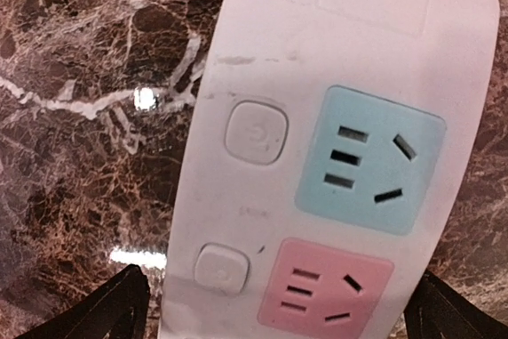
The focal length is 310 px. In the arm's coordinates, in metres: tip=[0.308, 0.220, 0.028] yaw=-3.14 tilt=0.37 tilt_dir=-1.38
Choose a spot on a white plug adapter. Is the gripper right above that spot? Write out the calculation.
White plug adapter: at (336, 121)
Where the gripper would land: (276, 288)
Gap right in the picture ~ 0.016 m
Gap up in the picture ~ 0.056 m
Picture right, in the arm's axes = (cos(yaw), sin(yaw)) = (cos(-3.14), sin(-3.14)) = (-1.000, -0.002)
Picture up, in the arm's axes = (-sin(yaw), cos(yaw)) = (0.002, -1.000)
Move = gap right * picture right + gap up * picture up = 0.016 * (-1.000, -0.002) + 0.056 * (0.002, -1.000) = (-0.016, -0.056) m
Goal = tip + move = (0.308, 0.220) + (-0.016, -0.056) = (0.292, 0.164) m
Distance to move = sqrt((-0.016)**2 + (-0.056)**2) = 0.058 m
Lined up (within 0.02 m)? 0.058 >= 0.02, so no
